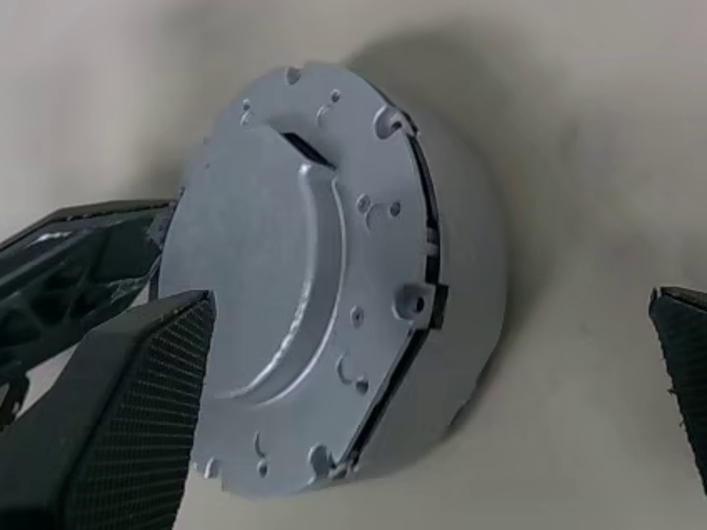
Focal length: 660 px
From where the camera is, is the spot at pixel (357, 452) the more distant one compared to the spot at pixel (456, 80)? no
Is the spot at pixel (350, 354) nearer to the point the photo was taken from than the spot at pixel (49, 337)? yes
Please report the distance between the lens and the spot at pixel (364, 410). 118 millimetres
Along the viewing direction, how far away is the spot at pixel (502, 42)? 155 millimetres
Quick sanity check: the spot at pixel (482, 399) more than 300 millimetres out from the camera? no
If you measured straight from the spot at pixel (49, 337) to the spot at pixel (364, 410) with a ruler, what would you get? 84 millimetres
